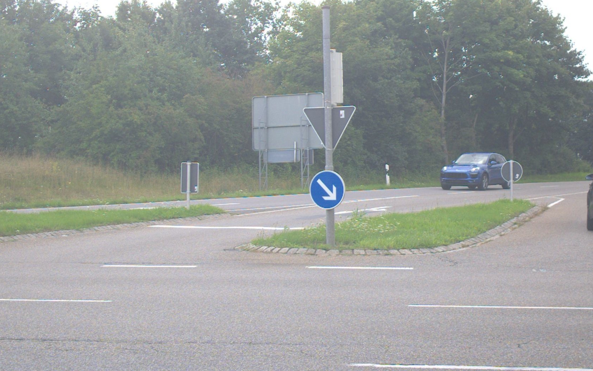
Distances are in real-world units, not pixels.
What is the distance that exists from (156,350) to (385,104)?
53193 millimetres

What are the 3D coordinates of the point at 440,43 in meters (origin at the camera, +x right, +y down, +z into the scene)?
(8.58, -8.36, 72.05)

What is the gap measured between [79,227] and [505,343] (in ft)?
51.9

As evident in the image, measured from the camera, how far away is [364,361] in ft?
29.0

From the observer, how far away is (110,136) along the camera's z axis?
48.8 metres

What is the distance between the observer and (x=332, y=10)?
57004 mm

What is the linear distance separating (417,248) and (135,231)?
8058 mm

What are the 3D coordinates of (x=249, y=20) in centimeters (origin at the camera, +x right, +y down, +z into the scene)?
(-267, -942, 6967)

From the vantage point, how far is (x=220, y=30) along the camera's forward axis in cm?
6568

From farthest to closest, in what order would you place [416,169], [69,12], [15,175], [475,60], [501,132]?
1. [501,132]
2. [475,60]
3. [69,12]
4. [416,169]
5. [15,175]

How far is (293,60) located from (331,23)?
250 centimetres

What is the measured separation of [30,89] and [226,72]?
9665mm

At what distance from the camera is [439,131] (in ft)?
216

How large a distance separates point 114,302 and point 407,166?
166 feet

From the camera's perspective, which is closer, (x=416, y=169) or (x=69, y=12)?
(x=416, y=169)

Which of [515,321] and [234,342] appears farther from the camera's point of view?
[515,321]

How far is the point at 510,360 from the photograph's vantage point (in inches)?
350

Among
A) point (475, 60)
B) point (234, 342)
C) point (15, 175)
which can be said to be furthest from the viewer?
point (475, 60)

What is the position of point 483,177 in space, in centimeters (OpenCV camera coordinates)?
(788, -35, 5106)

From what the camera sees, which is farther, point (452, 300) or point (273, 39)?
point (273, 39)

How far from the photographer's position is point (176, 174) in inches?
1887

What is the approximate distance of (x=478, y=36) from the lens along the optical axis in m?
70.9

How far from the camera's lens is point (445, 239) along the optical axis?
63.5 ft
